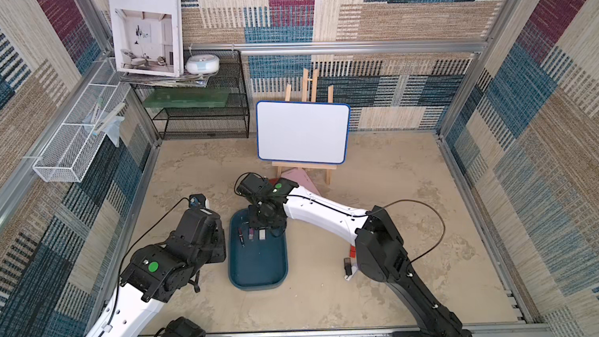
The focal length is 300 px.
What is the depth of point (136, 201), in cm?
110.1
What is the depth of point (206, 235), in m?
0.54
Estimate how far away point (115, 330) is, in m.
0.42
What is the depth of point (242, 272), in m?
0.86
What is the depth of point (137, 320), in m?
0.43
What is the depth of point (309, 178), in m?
1.06
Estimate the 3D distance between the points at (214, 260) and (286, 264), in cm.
25.6
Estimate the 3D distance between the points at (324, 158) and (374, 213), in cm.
44.9
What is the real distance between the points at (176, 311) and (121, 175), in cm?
49.5
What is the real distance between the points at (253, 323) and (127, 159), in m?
0.71
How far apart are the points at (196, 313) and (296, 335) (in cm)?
27.7
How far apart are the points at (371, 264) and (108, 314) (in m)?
0.43
